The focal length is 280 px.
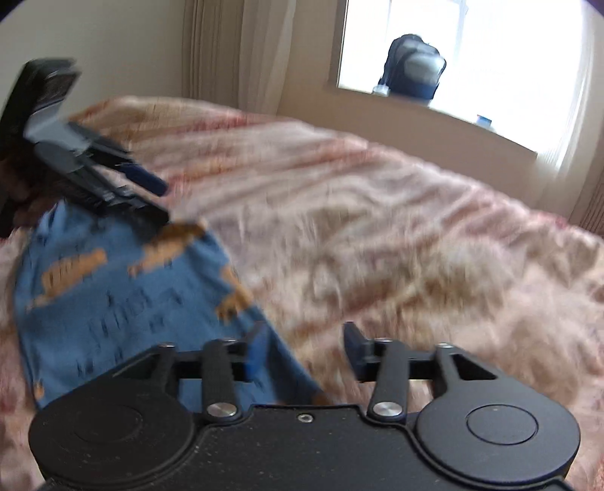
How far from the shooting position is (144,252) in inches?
8.81

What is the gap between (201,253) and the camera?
231 millimetres

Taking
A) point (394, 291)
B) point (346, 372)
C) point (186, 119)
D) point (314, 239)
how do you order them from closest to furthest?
point (346, 372) → point (394, 291) → point (314, 239) → point (186, 119)

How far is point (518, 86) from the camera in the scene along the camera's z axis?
120.5 cm

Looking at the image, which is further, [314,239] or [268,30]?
[268,30]

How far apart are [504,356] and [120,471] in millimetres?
223

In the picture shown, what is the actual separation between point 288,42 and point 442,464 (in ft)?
6.350

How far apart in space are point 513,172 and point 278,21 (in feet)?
5.222

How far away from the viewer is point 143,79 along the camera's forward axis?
1.597 metres

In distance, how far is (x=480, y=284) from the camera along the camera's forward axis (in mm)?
218

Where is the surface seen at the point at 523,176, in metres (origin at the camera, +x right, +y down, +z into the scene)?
(1.114, -0.439, 1.090)

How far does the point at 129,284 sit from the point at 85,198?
3.08 inches

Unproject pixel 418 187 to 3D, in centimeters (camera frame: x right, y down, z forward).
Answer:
(15.0, -10.0, 34.7)

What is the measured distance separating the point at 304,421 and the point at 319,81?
5.960 feet

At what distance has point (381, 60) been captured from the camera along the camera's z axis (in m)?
1.488

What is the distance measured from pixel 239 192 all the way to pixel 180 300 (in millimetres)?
175

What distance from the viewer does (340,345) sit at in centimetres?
18.7

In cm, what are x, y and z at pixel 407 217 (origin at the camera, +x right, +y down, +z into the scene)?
(11.2, -4.9, 29.8)

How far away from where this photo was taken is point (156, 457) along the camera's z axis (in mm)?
40

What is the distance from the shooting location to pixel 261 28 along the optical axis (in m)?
1.320

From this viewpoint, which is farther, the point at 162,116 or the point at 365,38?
the point at 365,38

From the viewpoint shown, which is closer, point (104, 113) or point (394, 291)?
point (394, 291)

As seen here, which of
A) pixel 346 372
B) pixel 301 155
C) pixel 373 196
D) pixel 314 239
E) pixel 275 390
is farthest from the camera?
pixel 301 155
